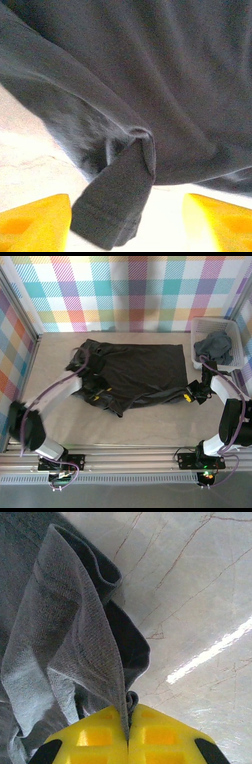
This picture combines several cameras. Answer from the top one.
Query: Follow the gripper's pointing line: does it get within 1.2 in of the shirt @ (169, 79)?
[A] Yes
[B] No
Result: B
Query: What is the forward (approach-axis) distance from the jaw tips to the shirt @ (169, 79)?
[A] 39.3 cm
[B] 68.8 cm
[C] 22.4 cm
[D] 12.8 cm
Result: D
